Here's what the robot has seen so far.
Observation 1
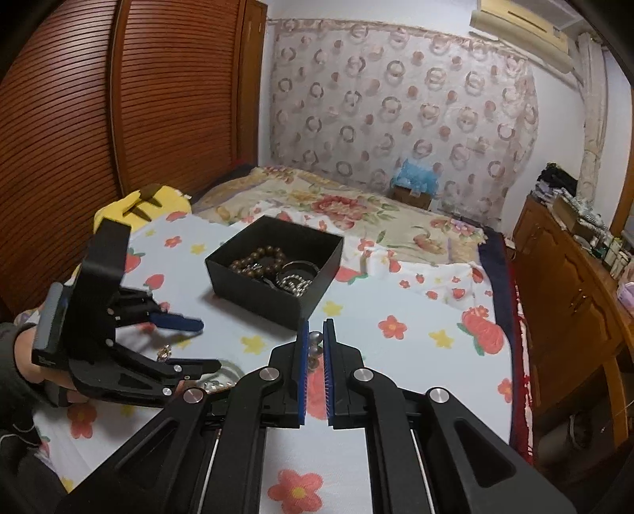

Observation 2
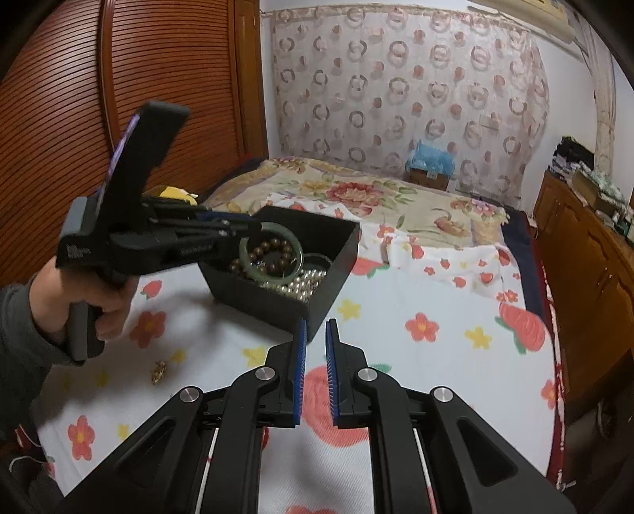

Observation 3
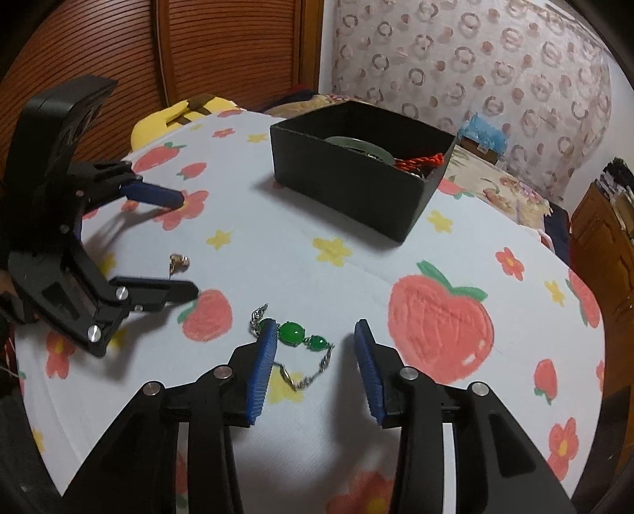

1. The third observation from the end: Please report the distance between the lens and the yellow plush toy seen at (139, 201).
24.2 inches
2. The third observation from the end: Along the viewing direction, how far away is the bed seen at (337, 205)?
47.3 inches
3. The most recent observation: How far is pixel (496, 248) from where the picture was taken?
6.9 inches
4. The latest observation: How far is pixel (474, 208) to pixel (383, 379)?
8.5 inches
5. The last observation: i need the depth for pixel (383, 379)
3.0 inches
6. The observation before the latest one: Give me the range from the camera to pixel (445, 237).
32.9 inches
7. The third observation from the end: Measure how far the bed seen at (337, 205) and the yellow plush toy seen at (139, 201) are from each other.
35.5 inches
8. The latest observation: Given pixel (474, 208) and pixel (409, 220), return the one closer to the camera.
Pixel (409, 220)
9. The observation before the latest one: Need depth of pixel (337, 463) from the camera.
5.3 inches
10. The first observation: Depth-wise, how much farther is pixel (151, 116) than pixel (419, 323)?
15.9 inches
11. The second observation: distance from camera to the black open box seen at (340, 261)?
9.1 inches
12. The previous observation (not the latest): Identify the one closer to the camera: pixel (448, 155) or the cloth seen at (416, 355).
The cloth seen at (416, 355)
